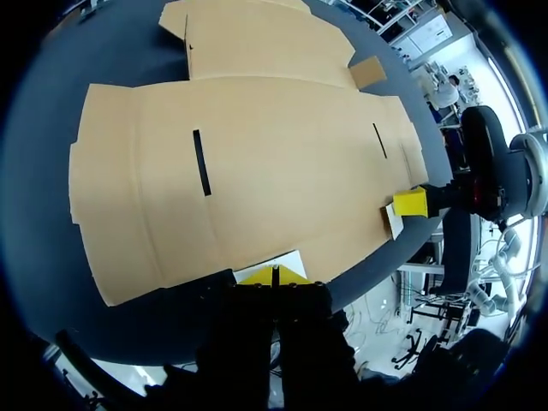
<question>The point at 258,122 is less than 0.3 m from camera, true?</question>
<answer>yes</answer>
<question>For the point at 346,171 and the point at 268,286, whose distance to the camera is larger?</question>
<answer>the point at 346,171</answer>
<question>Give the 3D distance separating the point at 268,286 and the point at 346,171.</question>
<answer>approximately 0.113 m</answer>
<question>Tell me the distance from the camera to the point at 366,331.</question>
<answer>approximately 1.110 m</answer>
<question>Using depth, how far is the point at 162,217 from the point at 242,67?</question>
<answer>approximately 0.136 m</answer>
